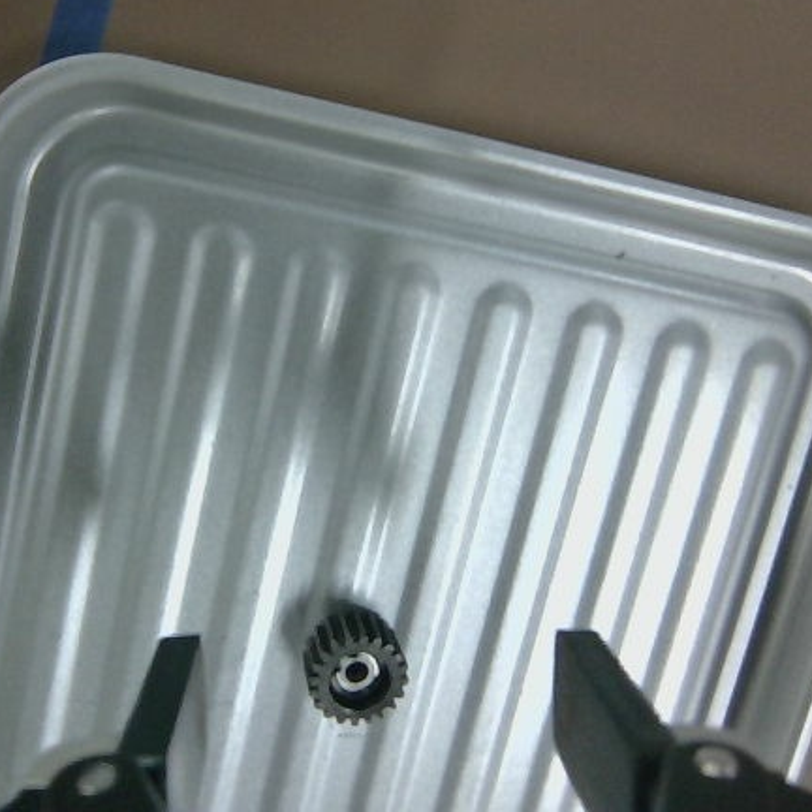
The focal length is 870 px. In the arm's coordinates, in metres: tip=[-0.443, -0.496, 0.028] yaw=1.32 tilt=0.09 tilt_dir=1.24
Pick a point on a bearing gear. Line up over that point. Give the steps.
Bearing gear: at (356, 670)
Where the gripper would land: (358, 622)
Gap right in the picture: about -0.001 m
Gap up in the picture: about -0.012 m
Picture right, in the arm's axes = (cos(yaw), sin(yaw)) = (cos(1.32), sin(1.32)) = (0.248, 0.969)
Picture up, in the arm's axes = (-sin(yaw), cos(yaw)) = (-0.969, 0.248)
Move = gap right * picture right + gap up * picture up = -0.001 * (0.248, 0.969) + (-0.012) * (-0.969, 0.248) = (0.011, -0.004) m
New position = tip + move = (-0.443, -0.496) + (0.011, -0.004) = (-0.432, -0.500) m
Distance to move = sqrt(0.011^2 + (-0.004)^2) = 0.012 m
Lined up before the move (within 0.02 m)? 0.012 < 0.02, so yes
